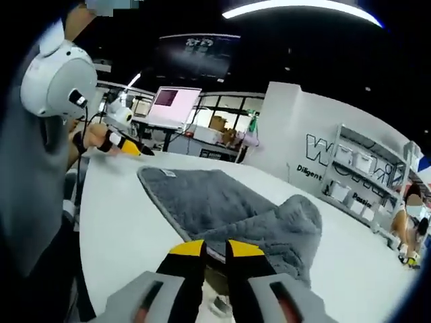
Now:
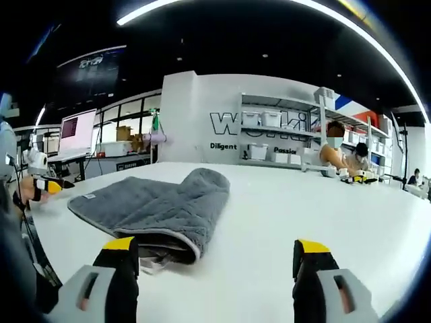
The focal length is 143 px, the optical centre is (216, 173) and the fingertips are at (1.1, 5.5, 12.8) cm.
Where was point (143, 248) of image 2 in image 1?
[221, 279]
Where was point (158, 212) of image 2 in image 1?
[257, 238]
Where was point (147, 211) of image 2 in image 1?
[242, 230]
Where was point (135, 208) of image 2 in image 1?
[225, 217]
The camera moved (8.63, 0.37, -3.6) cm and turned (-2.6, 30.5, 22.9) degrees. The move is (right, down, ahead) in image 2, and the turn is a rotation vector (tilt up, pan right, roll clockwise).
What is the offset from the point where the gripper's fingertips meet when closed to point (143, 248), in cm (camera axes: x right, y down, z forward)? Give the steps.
Match in image 1: (221, 279)
Lens distortion: too large to triangulate
Depth by eye: about 16.4 cm
Right of the camera: about -10.3 cm
Down from the camera: about 10.7 cm
Offset = (right, down, depth) - fingertips = (-10.3, 10.7, 16.4) - (1.1, 5.5, 12.8) = (-11.4, 5.2, 3.6) cm
Would the fingertips close on that exact spot? no
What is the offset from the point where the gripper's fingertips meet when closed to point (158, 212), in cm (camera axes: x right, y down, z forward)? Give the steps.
Match in image 1: (257, 238)
Lens distortion: too large to triangulate
Depth by eye: about 23.0 cm
Right of the camera: about -10.1 cm
Down from the camera: about 6.8 cm
Offset = (right, down, depth) - fingertips = (-10.1, 6.8, 23.0) - (1.1, 5.5, 12.8) = (-11.2, 1.3, 10.2) cm
Would the fingertips close on that exact spot? no
